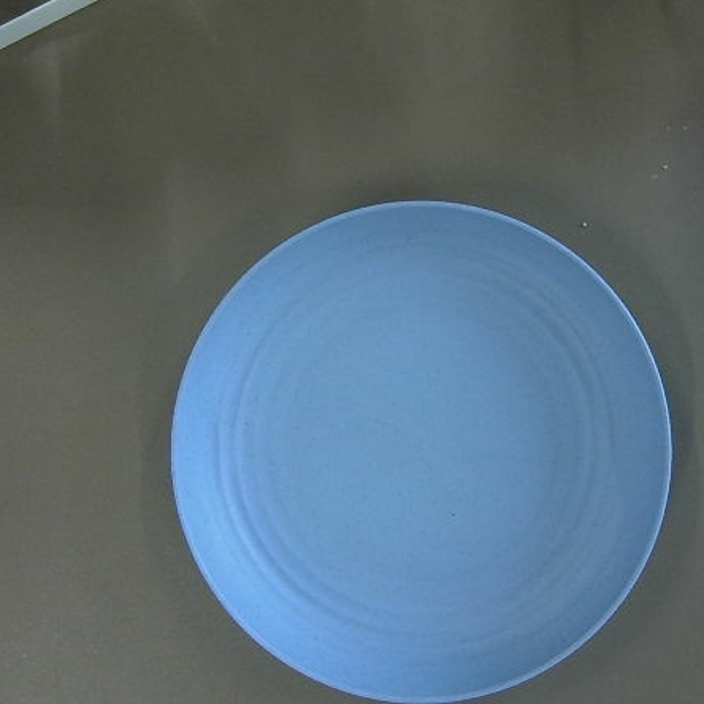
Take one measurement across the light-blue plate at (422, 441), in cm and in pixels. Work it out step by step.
Real span ≈ 22.8 cm
Edges: (173, 451), (669, 451)
Apparent span = 669 − 173 = 496 px
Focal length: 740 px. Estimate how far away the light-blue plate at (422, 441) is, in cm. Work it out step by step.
Depth = focal length × real span ÷ apparent span = 740 × 22.8 ÷ 496 = 34.0 cm
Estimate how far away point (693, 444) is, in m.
0.36
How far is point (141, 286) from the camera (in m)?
0.36
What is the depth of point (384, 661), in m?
0.34
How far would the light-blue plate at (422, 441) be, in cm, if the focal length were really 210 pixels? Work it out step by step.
Depth = focal length × real span ÷ apparent span = 210 × 22.8 ÷ 496 = 9.7 cm
